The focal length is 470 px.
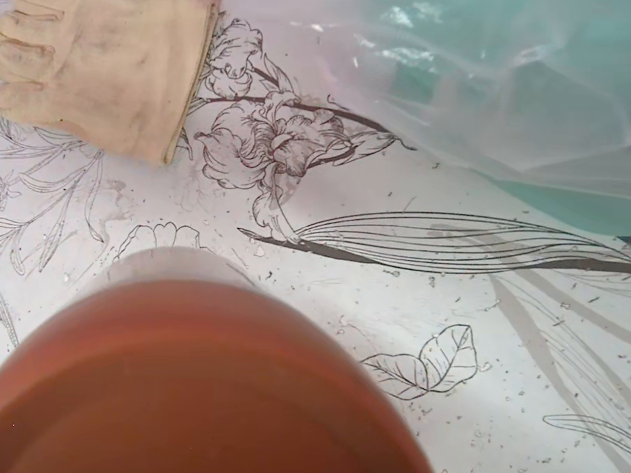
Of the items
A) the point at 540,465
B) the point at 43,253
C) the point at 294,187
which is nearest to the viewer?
the point at 540,465

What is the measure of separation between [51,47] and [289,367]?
0.450 metres

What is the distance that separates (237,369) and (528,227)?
0.287 meters

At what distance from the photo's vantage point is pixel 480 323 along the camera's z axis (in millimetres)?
313

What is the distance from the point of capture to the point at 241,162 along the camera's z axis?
1.165 ft

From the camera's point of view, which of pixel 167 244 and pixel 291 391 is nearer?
pixel 291 391

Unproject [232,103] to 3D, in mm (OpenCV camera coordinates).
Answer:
(-66, -96, 365)

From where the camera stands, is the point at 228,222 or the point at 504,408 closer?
the point at 504,408

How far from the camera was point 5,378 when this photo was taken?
55 mm

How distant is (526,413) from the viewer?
302 mm

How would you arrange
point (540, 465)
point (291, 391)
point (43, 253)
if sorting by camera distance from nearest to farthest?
1. point (291, 391)
2. point (540, 465)
3. point (43, 253)

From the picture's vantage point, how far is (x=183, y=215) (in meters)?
0.356

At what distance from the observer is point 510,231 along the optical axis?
32.0 centimetres

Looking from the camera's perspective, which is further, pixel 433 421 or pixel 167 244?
pixel 167 244

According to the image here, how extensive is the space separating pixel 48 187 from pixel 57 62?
4.32 inches

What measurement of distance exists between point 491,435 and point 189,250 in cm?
21.8

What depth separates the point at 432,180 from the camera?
0.331m

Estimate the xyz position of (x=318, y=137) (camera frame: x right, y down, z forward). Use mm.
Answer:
(-2, -65, 348)

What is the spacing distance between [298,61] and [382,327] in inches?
7.35

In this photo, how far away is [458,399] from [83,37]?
39.2 cm

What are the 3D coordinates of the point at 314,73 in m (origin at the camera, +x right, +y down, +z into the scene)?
(-0.005, -0.109, 0.357)

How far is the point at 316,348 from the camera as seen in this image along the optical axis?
6.7 centimetres

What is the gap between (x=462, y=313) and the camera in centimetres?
31.6
